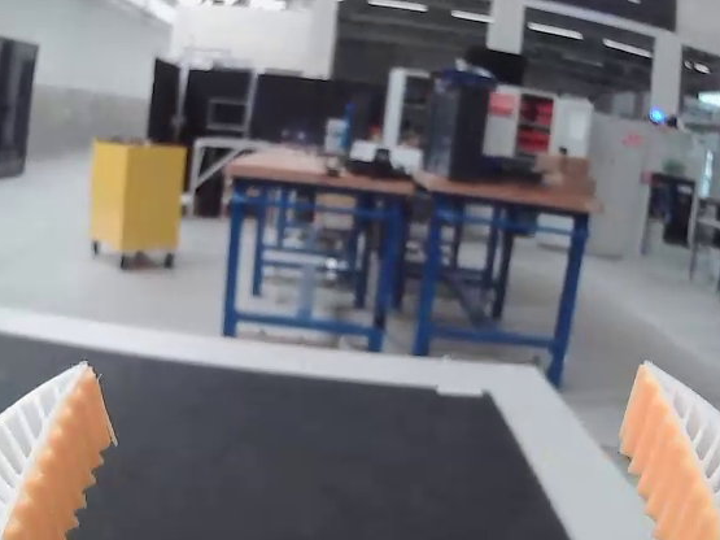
<question>quick q: the spot at pixel (174, 120) under 800 centimeters from the cam?</question>
<answer>yes</answer>
<question>The spot at pixel (235, 506): less than 50 centimeters from camera?</question>
<answer>no</answer>
<question>Camera-to-spot at pixel (701, 522) range? (in centimetres) A rough figure will do.</question>
<answer>9</answer>
<question>What's the z-distance of the spot at pixel (487, 414) from the camera? (in centimetres) A rough figure will do.</question>
<answer>91</answer>
